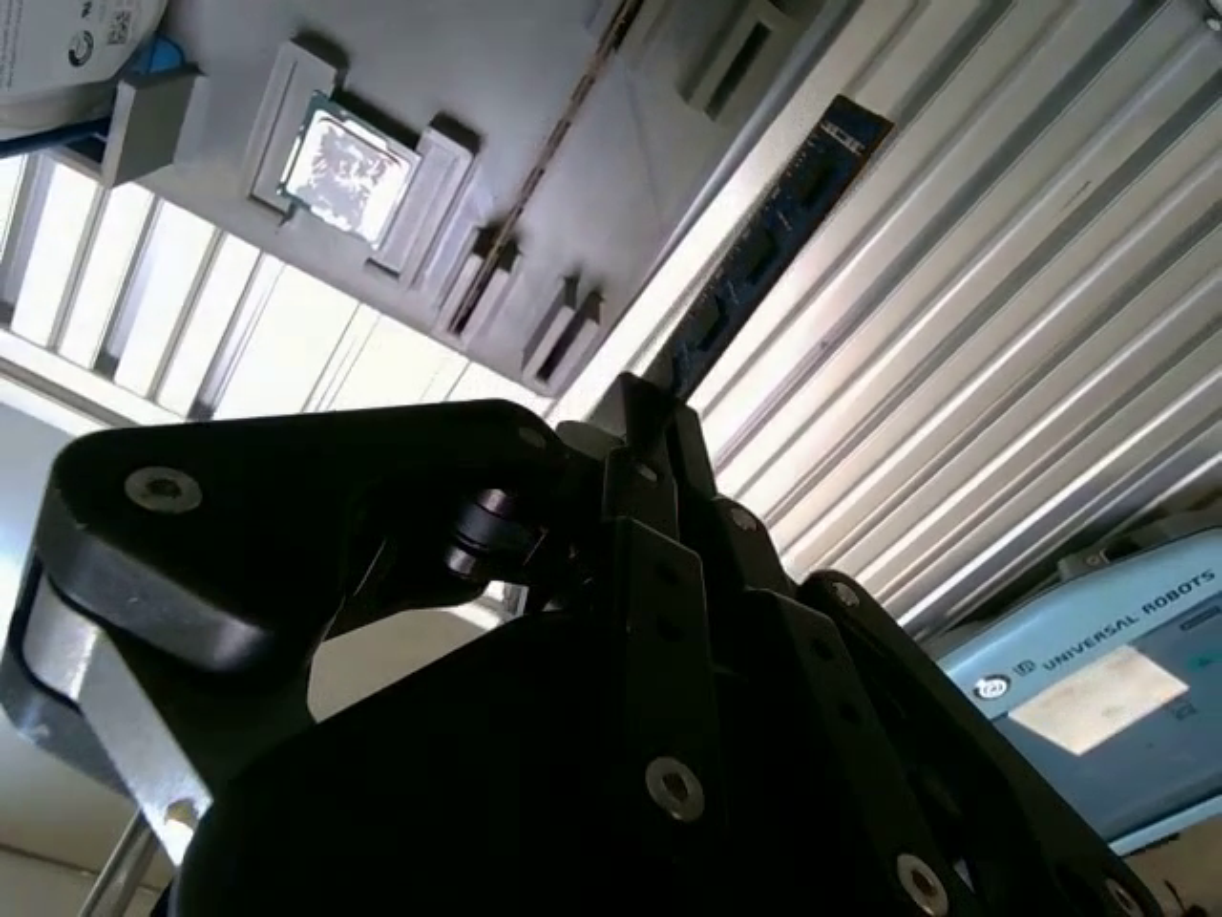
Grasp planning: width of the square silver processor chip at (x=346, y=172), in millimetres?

It measures about 37 mm.

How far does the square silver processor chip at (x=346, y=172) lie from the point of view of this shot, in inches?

I'd say 9.7 in.

